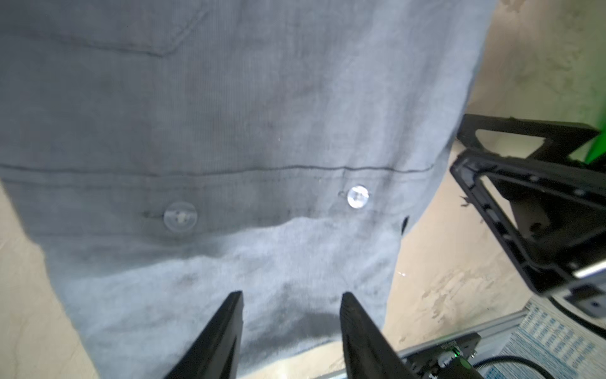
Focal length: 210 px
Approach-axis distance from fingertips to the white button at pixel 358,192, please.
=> 4.8 cm.
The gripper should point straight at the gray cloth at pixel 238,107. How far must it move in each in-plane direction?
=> Left by 2.3 cm and up by 7.3 cm.
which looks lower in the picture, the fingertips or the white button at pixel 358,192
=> The fingertips.
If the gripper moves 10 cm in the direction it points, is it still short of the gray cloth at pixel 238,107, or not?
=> No.
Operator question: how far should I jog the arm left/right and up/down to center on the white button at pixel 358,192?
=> Right by 4.2 cm and up by 2.7 cm.
